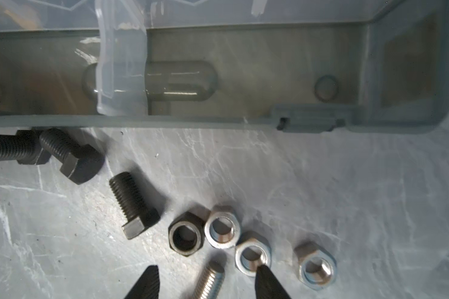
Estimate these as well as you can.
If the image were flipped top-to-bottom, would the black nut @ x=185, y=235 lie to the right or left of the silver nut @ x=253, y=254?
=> Left
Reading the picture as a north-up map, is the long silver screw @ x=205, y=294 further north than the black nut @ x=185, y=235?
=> No
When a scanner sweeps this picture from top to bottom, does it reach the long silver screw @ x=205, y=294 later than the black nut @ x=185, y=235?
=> Yes
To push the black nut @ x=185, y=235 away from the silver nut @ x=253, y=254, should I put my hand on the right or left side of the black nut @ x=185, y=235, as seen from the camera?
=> Right
